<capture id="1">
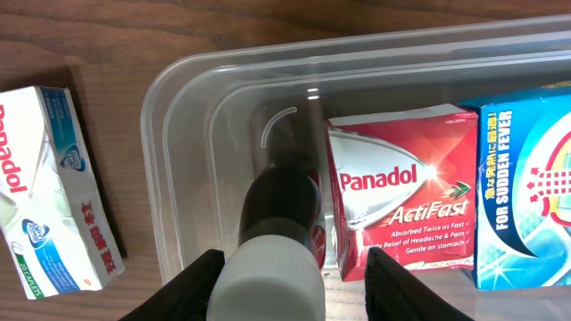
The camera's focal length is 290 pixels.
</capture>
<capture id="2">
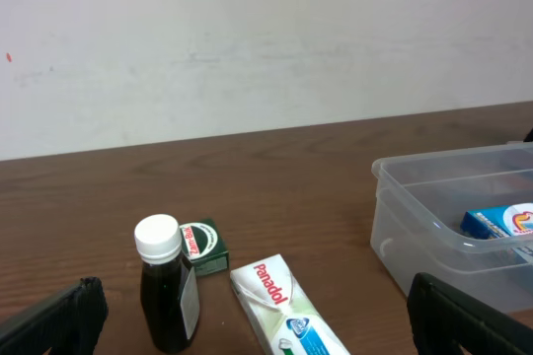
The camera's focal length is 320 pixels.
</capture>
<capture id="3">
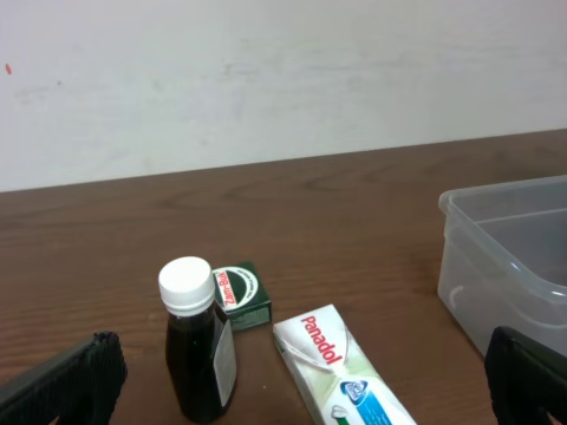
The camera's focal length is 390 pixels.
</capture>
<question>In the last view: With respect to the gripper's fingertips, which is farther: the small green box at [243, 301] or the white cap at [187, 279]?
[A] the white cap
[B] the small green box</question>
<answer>[B] the small green box</answer>
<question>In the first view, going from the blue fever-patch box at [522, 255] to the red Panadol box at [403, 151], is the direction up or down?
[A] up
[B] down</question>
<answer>[A] up</answer>
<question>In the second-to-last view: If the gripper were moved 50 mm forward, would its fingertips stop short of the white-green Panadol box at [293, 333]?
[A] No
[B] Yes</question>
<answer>[B] Yes</answer>
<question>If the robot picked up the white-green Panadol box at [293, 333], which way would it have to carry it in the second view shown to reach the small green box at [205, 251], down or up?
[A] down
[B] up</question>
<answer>[B] up</answer>
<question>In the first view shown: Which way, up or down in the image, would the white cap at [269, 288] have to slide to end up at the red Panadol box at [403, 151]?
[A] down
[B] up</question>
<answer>[B] up</answer>
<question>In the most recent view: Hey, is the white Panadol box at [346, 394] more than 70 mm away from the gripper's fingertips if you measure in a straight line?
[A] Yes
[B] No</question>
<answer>[A] Yes</answer>
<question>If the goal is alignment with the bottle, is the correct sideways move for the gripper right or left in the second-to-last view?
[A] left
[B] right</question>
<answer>[A] left</answer>
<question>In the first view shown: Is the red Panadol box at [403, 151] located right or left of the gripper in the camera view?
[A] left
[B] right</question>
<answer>[B] right</answer>
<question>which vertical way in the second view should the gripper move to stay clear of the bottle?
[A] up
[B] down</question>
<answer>[A] up</answer>
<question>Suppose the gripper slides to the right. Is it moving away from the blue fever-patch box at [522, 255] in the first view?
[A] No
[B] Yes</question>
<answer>[A] No</answer>
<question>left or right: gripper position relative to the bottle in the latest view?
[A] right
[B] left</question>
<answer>[A] right</answer>
